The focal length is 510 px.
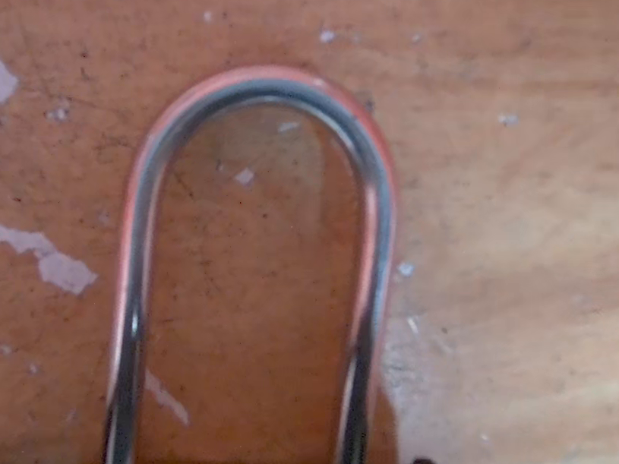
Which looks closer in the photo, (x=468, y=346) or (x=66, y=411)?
(x=66, y=411)

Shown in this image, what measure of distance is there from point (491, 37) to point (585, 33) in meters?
0.017

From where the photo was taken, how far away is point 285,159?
0.304 ft

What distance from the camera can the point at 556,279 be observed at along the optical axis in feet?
0.371

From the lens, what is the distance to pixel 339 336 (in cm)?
10.3

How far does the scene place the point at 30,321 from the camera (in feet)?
0.280

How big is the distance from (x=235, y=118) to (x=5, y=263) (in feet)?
0.156

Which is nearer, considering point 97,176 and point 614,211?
point 97,176

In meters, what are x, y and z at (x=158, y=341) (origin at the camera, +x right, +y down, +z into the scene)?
(-0.028, 0.019, 0.093)

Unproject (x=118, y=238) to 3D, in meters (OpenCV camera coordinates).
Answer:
(-0.034, 0.001, 0.085)

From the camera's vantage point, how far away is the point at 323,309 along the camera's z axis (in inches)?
3.96

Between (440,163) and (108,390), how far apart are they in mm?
71

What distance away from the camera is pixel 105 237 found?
86 millimetres

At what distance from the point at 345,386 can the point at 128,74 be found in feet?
0.214

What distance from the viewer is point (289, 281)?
0.320 feet

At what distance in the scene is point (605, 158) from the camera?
0.362 feet

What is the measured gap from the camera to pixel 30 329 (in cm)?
8.6

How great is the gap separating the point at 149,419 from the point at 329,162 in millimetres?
56

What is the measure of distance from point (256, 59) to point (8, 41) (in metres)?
0.042

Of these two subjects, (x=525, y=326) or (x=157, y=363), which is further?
(x=525, y=326)

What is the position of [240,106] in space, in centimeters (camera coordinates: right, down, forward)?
(-1.2, -2.0, 8.5)
